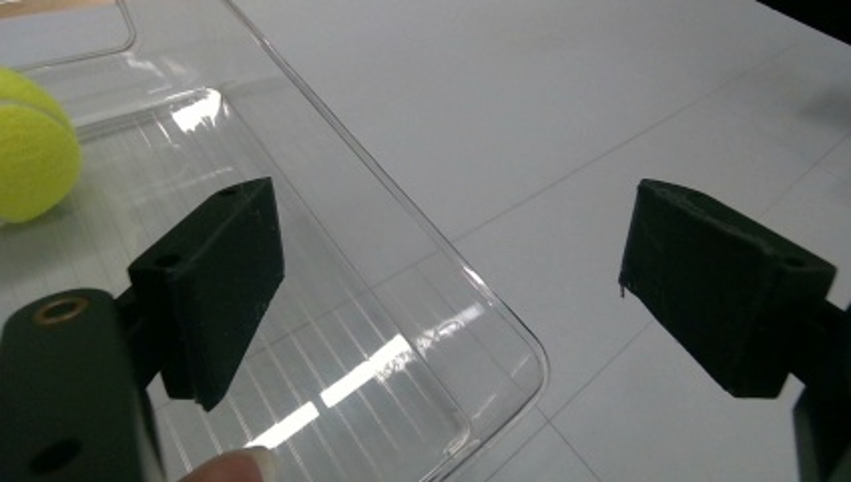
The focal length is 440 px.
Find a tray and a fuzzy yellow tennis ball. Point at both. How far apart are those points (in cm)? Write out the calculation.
Tray: at (394, 368), depth ~ 17.9 cm
Fuzzy yellow tennis ball: at (39, 147), depth ~ 17.1 cm
Difference across the image ~ 16.6 cm
Depth difference = 17.9 - 17.1 = 0.8 cm
Distance = sqrt(difference across the image**2 + depth difference**2) = sqrt(16.6**2 + 0.8**2) = 16.6 cm
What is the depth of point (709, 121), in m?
0.34
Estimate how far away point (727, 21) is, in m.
0.46
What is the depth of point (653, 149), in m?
0.30
